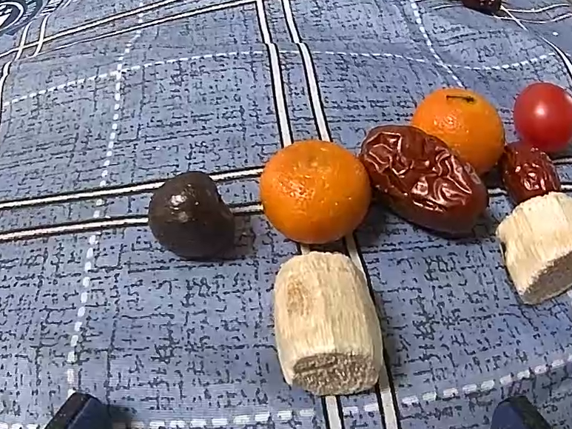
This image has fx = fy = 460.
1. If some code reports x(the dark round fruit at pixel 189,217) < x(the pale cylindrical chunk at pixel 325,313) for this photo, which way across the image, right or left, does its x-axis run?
right
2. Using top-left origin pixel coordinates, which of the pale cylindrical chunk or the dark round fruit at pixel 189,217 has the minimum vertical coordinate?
the dark round fruit
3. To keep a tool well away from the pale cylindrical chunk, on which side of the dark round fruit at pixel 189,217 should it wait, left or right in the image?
left
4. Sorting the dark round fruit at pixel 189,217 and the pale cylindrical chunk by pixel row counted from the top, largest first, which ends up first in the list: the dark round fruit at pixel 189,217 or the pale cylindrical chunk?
the pale cylindrical chunk
